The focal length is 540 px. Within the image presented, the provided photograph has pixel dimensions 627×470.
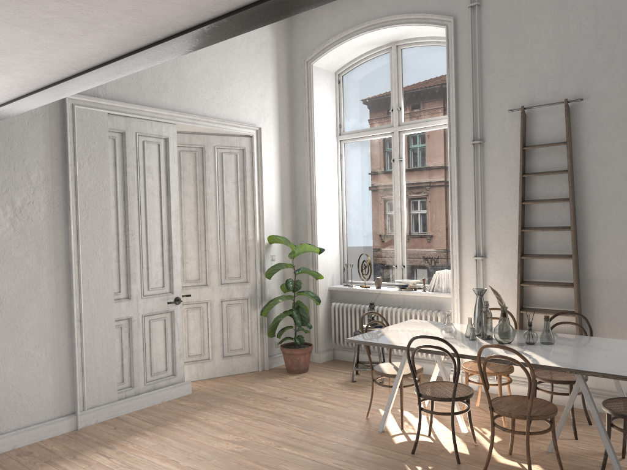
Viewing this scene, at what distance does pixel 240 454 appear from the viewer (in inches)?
162

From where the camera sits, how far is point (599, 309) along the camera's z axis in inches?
189

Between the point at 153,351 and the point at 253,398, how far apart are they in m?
1.10

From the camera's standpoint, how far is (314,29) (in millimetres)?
6721

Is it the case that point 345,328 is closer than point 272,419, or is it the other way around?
point 272,419

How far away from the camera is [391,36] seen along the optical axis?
635 centimetres

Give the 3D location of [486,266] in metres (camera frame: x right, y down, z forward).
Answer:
(1.73, 0.27, 5.44)

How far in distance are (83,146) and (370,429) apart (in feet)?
11.5

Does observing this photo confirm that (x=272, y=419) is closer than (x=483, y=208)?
Yes

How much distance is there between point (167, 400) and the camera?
17.9 ft

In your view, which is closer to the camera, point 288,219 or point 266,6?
point 266,6

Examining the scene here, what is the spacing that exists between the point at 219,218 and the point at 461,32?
329 cm

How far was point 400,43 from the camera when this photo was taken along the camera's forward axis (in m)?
6.49

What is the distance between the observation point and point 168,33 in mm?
2082

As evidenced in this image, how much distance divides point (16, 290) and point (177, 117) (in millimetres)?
2302

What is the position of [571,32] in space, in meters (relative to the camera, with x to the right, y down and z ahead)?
(2.31, -1.86, 4.87)

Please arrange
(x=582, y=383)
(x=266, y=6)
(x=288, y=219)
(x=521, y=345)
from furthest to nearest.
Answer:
(x=288, y=219)
(x=521, y=345)
(x=582, y=383)
(x=266, y=6)

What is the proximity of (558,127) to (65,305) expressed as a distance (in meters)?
4.67

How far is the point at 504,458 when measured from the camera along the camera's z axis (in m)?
3.92

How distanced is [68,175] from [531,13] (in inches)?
175

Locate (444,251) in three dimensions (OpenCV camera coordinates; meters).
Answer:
(1.52, 0.13, 6.27)

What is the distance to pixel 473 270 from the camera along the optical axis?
553 cm

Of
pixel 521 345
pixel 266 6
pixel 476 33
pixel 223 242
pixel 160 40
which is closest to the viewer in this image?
pixel 266 6
